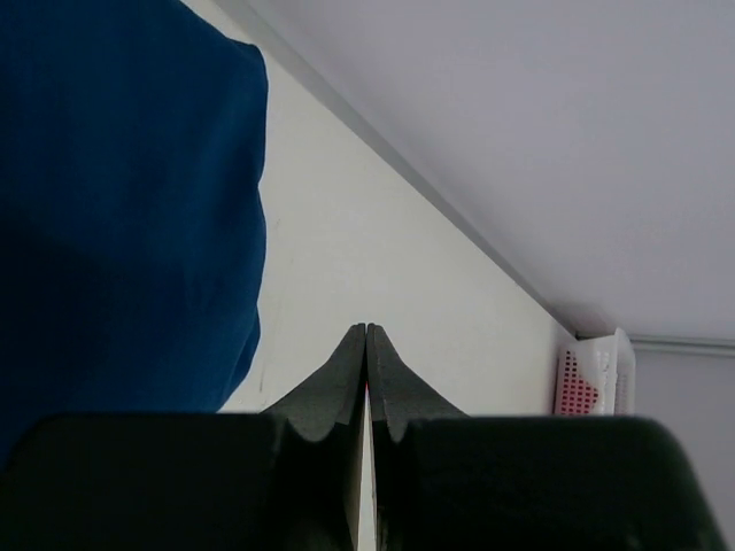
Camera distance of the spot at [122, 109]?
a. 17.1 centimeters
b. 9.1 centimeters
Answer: a. 17.1 centimeters
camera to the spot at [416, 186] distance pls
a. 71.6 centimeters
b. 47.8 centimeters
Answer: b. 47.8 centimeters
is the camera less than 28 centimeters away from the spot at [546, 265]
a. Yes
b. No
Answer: b. No
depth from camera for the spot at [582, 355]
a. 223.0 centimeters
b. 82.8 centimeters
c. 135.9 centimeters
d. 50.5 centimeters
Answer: b. 82.8 centimeters
